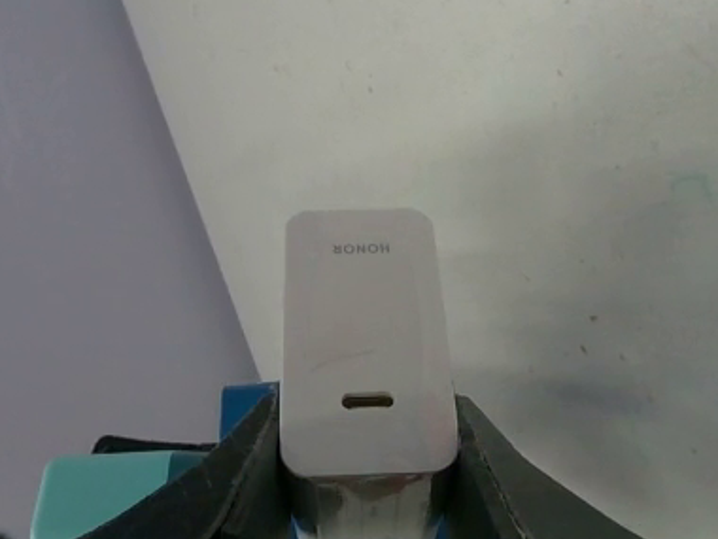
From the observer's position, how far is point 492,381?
12.60 inches

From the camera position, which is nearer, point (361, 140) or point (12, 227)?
point (361, 140)

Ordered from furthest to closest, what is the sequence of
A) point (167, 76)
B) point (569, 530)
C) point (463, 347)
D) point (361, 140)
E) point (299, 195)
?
point (167, 76), point (299, 195), point (361, 140), point (463, 347), point (569, 530)

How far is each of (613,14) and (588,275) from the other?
8.1 cm

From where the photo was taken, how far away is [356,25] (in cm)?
32.1

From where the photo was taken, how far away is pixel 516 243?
0.272m

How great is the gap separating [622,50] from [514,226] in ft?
0.266

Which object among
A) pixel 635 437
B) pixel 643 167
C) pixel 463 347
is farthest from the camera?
pixel 463 347

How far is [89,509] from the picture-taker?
0.564ft

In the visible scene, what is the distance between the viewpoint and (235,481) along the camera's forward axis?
97mm

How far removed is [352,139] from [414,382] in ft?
0.819

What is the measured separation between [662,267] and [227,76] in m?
0.346

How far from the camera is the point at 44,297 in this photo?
657 millimetres

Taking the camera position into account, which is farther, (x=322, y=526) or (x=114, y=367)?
(x=114, y=367)

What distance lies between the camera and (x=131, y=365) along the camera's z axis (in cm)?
68.5

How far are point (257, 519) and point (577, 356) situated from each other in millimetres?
187

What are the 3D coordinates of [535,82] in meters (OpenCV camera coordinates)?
(0.055, -0.058, 0.235)

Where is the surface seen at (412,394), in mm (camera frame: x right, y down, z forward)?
(9, 21, 122)

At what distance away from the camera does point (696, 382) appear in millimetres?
215

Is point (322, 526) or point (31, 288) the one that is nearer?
point (322, 526)

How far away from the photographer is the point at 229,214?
0.596 meters

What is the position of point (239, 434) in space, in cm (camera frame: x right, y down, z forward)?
(-1.9, 2.7, 11.9)
